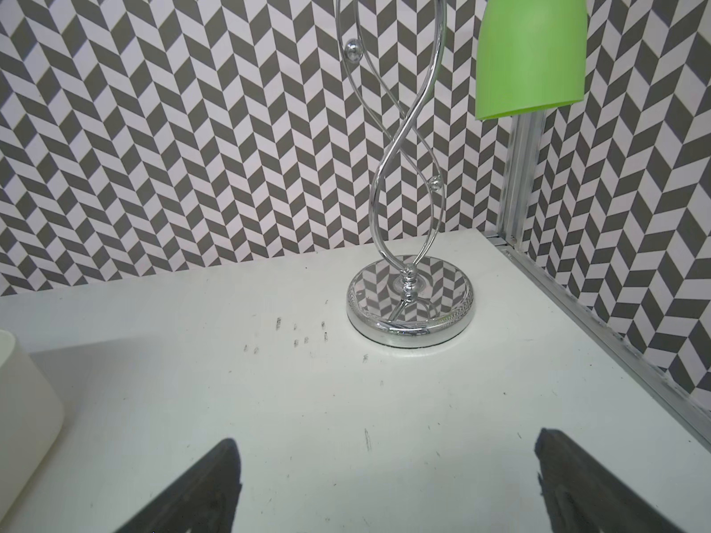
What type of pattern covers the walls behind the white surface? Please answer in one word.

Chevron

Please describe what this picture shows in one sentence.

Two dark gripper fingers extend over a scuffed white surface on which a curved chrome stand with a round base is placed, with a green shade-like object above, part of a white object at the left edge, and patterned walls behind.

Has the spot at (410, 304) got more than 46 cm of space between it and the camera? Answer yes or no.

No

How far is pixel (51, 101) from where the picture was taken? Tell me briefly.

Pixel (51, 101) lies at roughly 37.3 cm from the camera.

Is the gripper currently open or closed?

The gripper is open.

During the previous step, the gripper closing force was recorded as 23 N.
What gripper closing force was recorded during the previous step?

The recorded gripper closing force was 23 N.

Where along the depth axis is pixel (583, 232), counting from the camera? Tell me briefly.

The distance between the lens and pixel (583, 232) is 38.6 cm.

